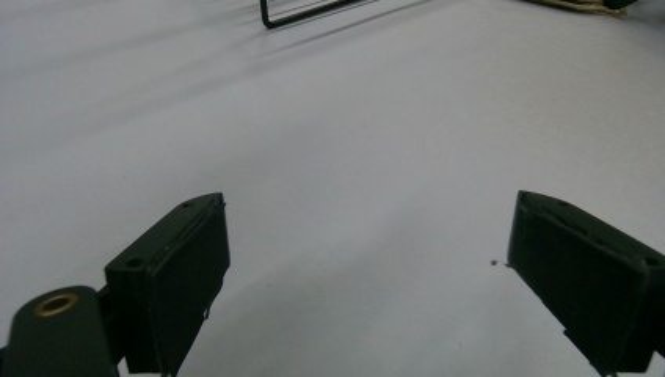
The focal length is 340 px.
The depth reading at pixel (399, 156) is 6.8 inches.
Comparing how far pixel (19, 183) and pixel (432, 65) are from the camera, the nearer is pixel (19, 183).
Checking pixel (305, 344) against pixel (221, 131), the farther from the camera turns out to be pixel (221, 131).
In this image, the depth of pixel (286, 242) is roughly 5.5 inches.
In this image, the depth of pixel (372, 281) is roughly 5.2 inches.
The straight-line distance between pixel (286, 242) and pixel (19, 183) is 4.7 inches.
